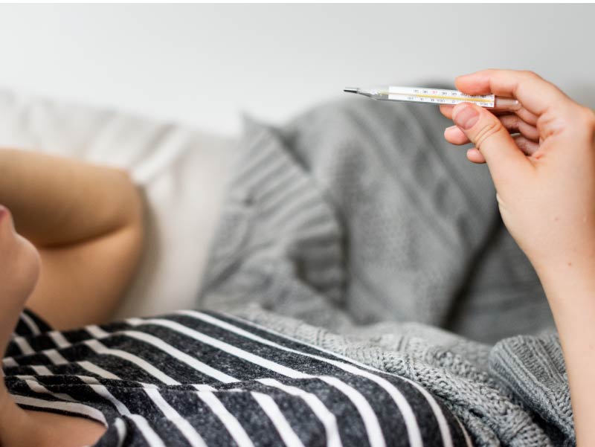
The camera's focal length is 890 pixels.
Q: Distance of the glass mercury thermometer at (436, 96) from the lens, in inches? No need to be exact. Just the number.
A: 24
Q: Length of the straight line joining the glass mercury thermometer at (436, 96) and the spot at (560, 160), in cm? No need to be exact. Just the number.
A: 10
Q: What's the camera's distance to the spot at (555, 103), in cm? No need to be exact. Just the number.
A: 55
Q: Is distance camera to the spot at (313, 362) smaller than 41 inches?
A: yes
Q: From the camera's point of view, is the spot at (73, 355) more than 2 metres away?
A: no
